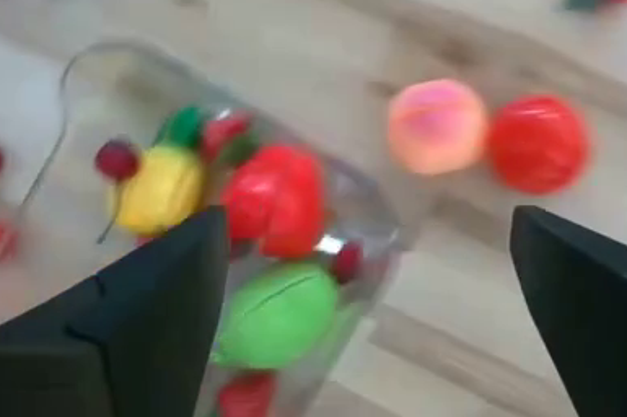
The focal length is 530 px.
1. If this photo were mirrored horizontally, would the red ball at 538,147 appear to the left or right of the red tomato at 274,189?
Left
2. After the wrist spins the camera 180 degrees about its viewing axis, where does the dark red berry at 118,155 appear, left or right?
Right
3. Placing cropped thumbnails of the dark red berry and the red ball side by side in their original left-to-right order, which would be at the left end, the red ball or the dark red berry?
The dark red berry
